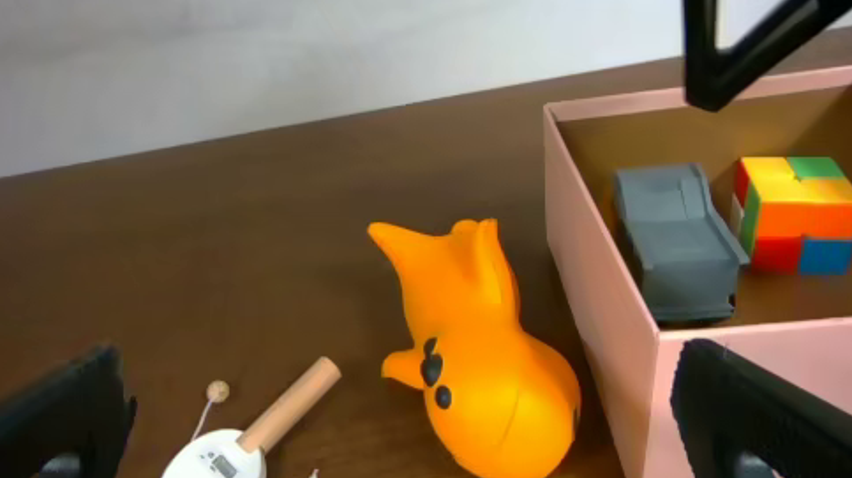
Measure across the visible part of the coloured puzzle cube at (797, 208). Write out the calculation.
True size ≈ 6.6 cm
Endpoints: (797, 157), (797, 270)
Apparent size = 270 - 157 = 113 px
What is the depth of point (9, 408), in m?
0.07
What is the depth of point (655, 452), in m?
0.21
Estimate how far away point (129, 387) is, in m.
0.33
